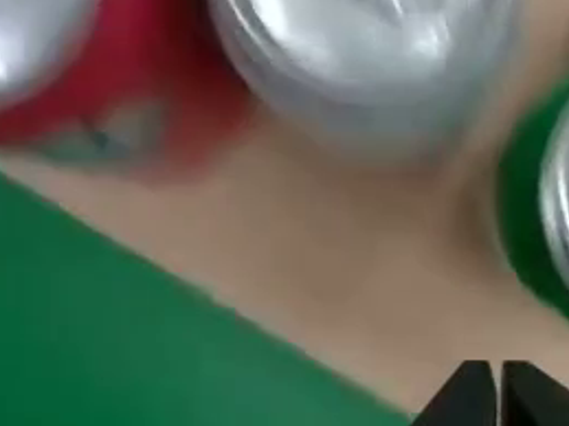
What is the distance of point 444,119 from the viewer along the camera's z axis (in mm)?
150

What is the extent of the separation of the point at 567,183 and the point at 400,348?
136 mm

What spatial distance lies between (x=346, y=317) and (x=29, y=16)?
14.8 cm

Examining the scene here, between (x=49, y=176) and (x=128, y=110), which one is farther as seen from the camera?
(x=49, y=176)

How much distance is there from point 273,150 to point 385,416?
0.121 m

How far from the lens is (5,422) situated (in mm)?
318

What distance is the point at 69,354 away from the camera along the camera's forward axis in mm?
315

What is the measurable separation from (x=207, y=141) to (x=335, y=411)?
0.428ft

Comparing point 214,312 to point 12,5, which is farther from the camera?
point 214,312

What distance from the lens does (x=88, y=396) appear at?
313 mm

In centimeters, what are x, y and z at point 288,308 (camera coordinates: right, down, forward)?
(0.2, 3.4, 25.7)

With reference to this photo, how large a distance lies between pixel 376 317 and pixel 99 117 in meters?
0.127

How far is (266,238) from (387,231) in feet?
0.138

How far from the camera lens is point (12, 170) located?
0.273 metres

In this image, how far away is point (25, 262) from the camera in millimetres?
319

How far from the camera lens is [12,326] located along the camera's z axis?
12.56 inches

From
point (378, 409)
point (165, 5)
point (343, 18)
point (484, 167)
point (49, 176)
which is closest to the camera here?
point (343, 18)

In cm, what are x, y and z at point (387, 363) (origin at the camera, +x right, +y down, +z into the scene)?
(3.6, 5.3, 25.1)

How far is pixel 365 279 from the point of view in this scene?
253 millimetres

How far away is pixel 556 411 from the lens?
78 millimetres

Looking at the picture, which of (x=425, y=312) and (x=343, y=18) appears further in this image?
(x=425, y=312)

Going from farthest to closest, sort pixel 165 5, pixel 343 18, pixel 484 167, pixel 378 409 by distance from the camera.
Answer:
pixel 378 409
pixel 484 167
pixel 165 5
pixel 343 18

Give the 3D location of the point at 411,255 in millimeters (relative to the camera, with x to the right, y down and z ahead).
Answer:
(45, 15, 250)
